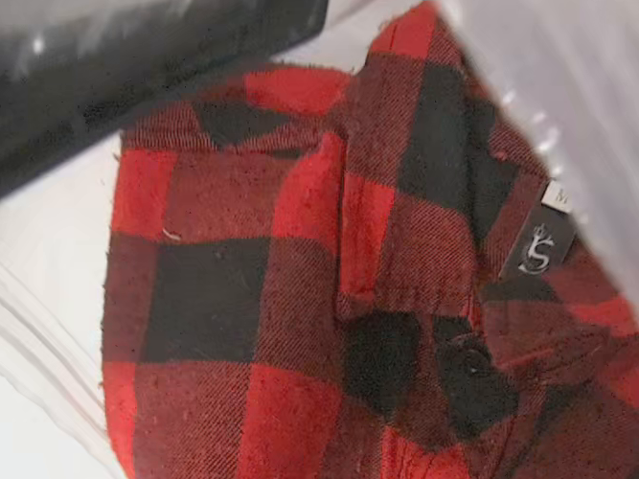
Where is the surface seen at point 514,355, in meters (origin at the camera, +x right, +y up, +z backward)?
(0.058, -0.034, -0.201)

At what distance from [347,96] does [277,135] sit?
0.03 meters

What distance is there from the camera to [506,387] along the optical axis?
0.20 metres

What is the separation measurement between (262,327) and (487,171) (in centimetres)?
8.9

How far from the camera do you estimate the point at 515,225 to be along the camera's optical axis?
218mm

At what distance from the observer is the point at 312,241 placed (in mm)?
195

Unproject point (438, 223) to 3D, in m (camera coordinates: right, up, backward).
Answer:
(0.035, 0.003, -0.208)

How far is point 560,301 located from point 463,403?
0.04 meters

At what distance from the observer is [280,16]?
0.12 m

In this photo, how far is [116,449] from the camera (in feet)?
0.60

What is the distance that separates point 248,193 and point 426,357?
0.07 meters

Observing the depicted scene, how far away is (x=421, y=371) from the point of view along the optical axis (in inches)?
8.34

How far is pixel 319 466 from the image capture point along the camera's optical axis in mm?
193

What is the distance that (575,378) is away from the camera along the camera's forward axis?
0.656ft

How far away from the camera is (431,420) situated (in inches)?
8.20

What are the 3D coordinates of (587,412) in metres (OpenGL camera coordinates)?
(0.076, -0.048, -0.191)
